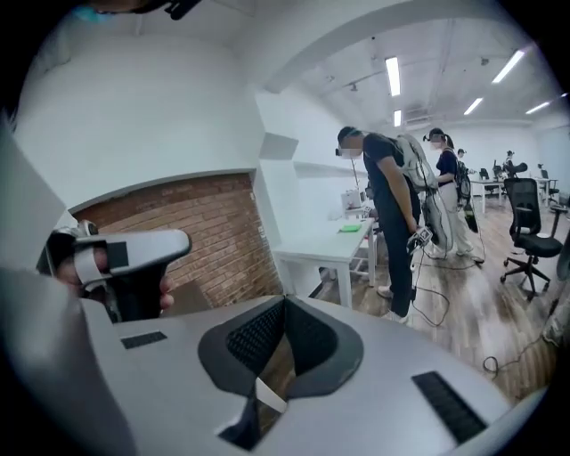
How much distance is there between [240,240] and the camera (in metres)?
1.031

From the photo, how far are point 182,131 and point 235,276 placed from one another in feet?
3.568

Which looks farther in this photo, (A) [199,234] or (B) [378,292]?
(B) [378,292]

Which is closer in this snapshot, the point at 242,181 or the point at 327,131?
the point at 242,181

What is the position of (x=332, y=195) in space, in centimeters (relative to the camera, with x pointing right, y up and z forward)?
(79.7, 56.6, 212.6)

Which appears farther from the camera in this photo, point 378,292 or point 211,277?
point 378,292

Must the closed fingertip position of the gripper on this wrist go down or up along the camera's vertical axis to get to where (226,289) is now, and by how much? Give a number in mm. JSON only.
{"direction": "down", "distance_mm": 399}

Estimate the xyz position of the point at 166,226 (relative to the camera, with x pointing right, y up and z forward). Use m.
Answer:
(-0.731, 0.018, 0.677)

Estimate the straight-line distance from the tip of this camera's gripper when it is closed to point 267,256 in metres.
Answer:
1.128

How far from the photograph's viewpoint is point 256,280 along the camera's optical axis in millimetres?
1107

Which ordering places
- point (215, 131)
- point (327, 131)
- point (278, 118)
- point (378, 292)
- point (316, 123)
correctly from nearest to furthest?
point (215, 131)
point (278, 118)
point (378, 292)
point (316, 123)
point (327, 131)

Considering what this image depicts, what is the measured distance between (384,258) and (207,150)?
7.330ft

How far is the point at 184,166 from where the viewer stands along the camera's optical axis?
0.645 m

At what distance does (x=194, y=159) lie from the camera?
683 millimetres

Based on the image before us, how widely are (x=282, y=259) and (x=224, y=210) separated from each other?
562 millimetres

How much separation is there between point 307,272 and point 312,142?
1.665 meters

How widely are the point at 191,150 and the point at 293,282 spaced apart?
1248 millimetres

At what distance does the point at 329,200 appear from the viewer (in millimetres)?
2044

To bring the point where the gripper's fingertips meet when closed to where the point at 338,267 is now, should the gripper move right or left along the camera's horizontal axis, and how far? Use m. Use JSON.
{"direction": "right", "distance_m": 0.274}

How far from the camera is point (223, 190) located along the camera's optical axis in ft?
3.122

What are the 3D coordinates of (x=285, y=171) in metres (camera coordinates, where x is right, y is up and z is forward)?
(0.007, 0.518, 1.141)

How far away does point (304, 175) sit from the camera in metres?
1.623

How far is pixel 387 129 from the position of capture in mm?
3395

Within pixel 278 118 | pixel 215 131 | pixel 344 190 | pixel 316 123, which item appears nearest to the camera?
pixel 215 131

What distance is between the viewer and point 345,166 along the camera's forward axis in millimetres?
2350

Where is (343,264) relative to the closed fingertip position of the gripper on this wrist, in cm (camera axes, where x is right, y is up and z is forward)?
(28.6, -11.2, 49.3)

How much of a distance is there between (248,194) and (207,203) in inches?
13.88
